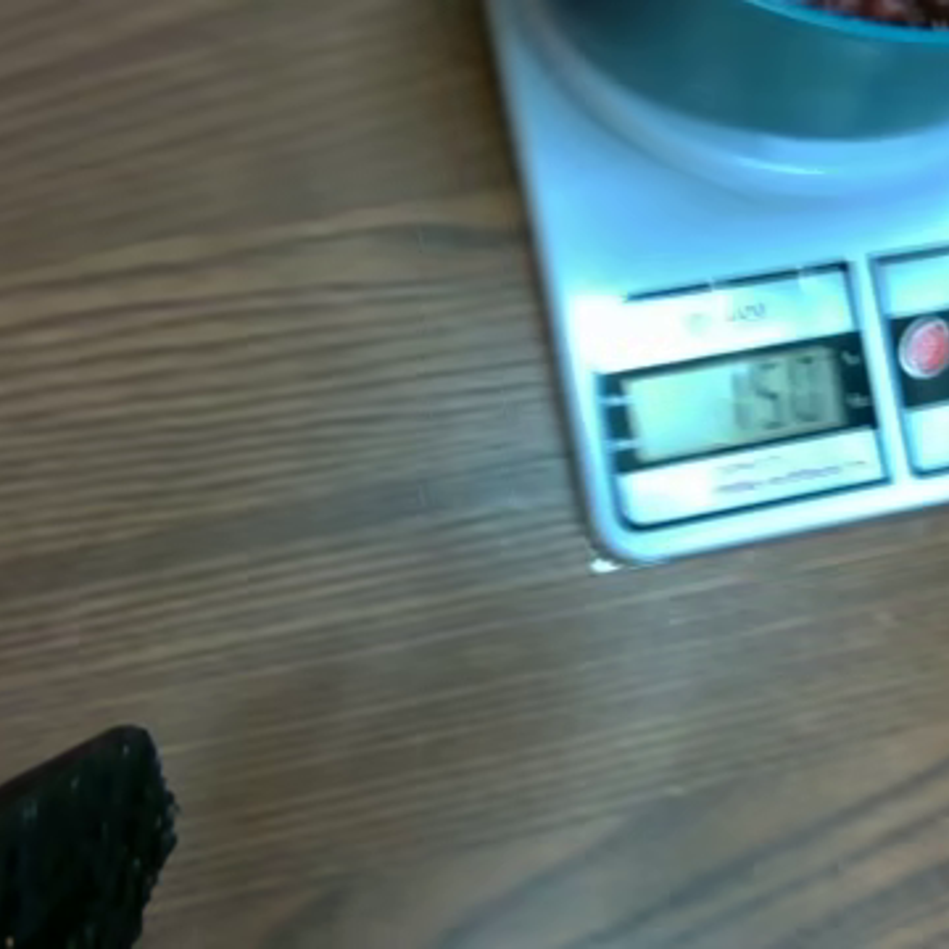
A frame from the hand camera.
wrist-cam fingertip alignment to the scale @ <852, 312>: right 66 mm; up 16 mm
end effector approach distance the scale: 137 mm
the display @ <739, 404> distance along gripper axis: 123 mm
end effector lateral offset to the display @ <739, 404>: right 37 mm
